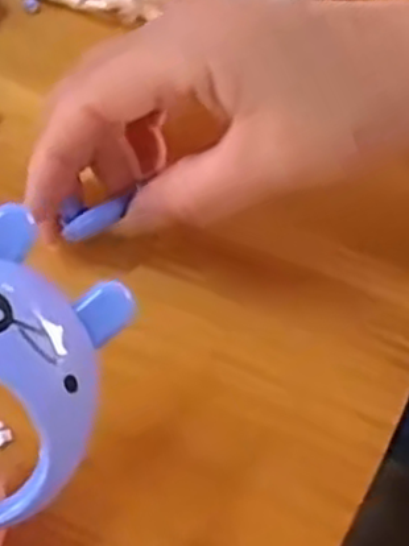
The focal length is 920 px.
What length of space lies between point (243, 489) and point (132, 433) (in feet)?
0.112

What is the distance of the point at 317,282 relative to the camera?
30.5cm

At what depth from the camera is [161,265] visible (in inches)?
11.71

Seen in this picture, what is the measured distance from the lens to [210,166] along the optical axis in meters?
0.259

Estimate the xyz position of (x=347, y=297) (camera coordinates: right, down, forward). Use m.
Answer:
(0.045, 0.007, 0.304)

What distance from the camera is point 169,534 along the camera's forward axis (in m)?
0.260

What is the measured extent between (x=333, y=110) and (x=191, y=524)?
4.66 inches

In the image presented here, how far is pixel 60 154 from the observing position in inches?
10.28

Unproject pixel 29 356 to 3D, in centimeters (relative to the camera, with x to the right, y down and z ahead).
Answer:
(-3.6, 1.7, 19.1)

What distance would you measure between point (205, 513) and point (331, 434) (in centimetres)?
4.5

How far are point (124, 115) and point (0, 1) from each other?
119 millimetres

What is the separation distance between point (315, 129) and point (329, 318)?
2.97 inches

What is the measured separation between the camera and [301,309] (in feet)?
0.983

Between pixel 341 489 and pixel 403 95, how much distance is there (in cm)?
11.2

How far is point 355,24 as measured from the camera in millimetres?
252

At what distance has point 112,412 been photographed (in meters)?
0.272

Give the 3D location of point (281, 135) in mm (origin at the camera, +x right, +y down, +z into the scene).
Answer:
(21, -37, 247)

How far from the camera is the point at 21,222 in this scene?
0.207 metres
